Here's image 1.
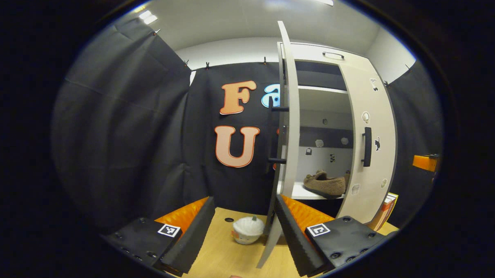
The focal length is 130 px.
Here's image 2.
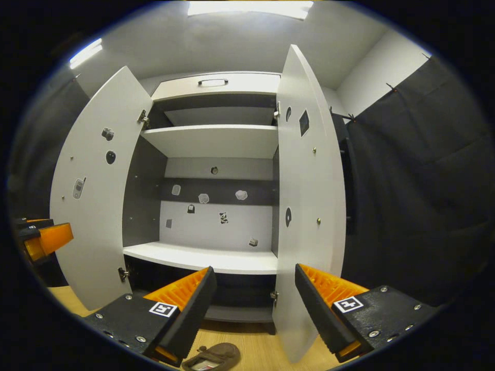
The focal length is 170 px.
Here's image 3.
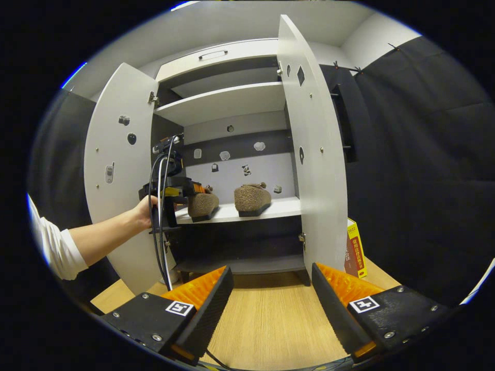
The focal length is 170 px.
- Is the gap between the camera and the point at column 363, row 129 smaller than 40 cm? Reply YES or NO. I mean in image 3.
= NO.
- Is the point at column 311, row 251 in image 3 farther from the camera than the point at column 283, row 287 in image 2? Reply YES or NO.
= YES.
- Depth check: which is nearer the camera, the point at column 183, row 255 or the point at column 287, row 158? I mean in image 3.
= point at column 183, row 255
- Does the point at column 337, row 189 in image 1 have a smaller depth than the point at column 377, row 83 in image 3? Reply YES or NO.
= YES.
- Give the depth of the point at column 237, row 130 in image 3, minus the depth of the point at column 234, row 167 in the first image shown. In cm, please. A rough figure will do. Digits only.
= -17
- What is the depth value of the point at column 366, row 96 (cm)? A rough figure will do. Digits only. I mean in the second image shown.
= 110
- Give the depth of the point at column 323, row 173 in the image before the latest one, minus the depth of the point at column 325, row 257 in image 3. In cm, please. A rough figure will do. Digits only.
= -5
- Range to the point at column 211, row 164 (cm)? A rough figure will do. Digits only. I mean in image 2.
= 72
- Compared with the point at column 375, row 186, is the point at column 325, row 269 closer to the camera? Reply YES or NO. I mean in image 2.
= YES.
